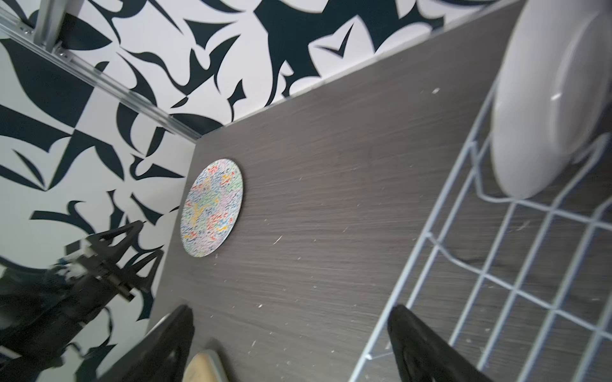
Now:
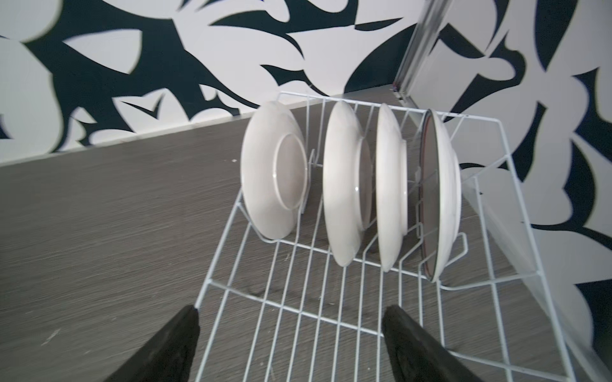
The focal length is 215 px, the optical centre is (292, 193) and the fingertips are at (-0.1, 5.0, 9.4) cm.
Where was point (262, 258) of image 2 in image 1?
[476, 219]
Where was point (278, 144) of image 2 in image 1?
[572, 38]
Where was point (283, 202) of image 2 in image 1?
[556, 143]
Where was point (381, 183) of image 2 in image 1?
out of view
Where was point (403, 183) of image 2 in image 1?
out of view
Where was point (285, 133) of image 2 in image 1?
[587, 19]
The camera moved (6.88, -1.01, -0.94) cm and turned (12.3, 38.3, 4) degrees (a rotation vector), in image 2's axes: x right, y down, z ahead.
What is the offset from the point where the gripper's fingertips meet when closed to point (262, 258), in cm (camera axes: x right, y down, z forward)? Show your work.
In image 1: (476, 219)
Lens distortion: small
Corrected for the turn = (476, 219) rotated by (-12.3, -38.3, -4) degrees = (305, 251)
Shift in x = 305 - 262 = 43 px
Pixels from centre = 305 - 292 = 13 px
Depth = (focal length * move right - pixels from centre * move ahead) / shift = (215 * 6.88 - 13 * (-0.94)) / 43 = (1479.2 - (-12.22)) / 43 = 1491.42 / 43 = 34.7 cm
Right of the camera ≈ -4.8 cm
Down from the camera ≈ 9.8 cm
From the fingertips = (right, down, depth) - fingertips = (-4.8, 9.8, 34.7) - (-0.1, 5.0, 9.4) = (-4.7, 4.8, 25.3) cm
Would the fingertips close on that exact spot? no
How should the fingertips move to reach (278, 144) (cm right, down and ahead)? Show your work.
In image 1: (572, 38)
Lens distortion: small
Corrected for the turn = (572, 38) rotated by (-12.3, -38.3, -4) degrees = (332, 133)
Shift in x = 332 - 278 = 54 px
Pixels from centre = 332 - 292 = 40 px
Depth = (focal length * move right - pixels from centre * move ahead) / shift = (215 * 6.88 - 40 * (-0.94)) / 54 = (1479.2 - (-37.6)) / 54 = 1516.8 / 54 = 28.1 cm
Right of the camera ≈ -1.8 cm
Down from the camera ≈ -6.1 cm
From the fingertips = (right, down, depth) - fingertips = (-1.8, -6.1, 28.1) - (-0.1, 5.0, 9.4) = (-1.7, -11.1, 18.7) cm
Would the fingertips close on that exact spot? no
